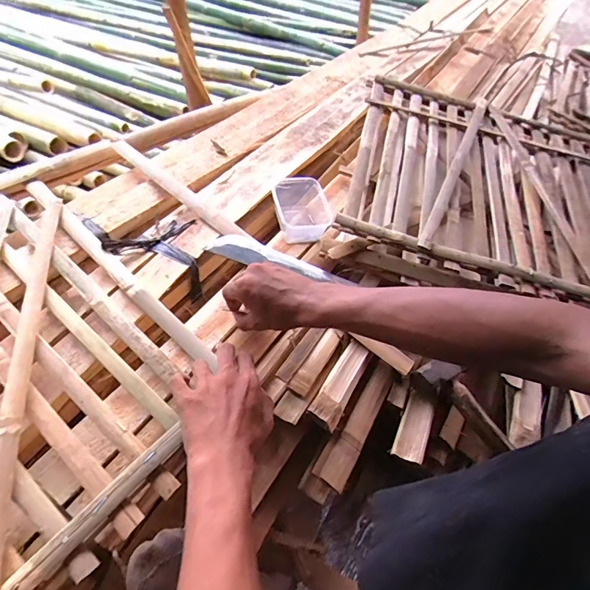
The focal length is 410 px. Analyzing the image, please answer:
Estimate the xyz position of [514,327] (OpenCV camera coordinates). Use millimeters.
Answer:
(171, 26, 317)

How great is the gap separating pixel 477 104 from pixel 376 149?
0.263 metres

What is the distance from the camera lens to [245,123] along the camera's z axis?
0.835 metres

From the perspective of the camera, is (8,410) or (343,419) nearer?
(8,410)

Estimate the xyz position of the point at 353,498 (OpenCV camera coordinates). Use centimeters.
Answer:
(7.9, 27.3, 54.9)

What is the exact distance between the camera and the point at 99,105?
1872 millimetres

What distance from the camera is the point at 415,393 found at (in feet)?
1.707

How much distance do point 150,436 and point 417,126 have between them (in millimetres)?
713

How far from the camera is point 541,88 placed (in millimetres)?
1118

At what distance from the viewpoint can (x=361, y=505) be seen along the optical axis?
1.799 ft

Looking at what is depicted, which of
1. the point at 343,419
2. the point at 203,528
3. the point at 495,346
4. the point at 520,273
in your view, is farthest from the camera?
the point at 520,273

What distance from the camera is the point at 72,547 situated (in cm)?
35.0

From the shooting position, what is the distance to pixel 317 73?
3.310 feet

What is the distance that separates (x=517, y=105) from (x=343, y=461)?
1001 millimetres

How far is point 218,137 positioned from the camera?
30.69 inches

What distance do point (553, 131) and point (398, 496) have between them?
2.818 ft

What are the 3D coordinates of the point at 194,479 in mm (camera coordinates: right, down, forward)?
(-84, 155, 344)

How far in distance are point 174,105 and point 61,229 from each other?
137.9 cm

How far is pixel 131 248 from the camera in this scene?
578mm

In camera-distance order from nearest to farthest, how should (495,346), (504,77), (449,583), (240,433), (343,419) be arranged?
(449,583) < (495,346) < (240,433) < (343,419) < (504,77)

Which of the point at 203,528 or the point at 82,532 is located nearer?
the point at 203,528

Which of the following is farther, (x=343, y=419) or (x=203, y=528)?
(x=343, y=419)

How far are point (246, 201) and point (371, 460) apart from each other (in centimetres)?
43.5
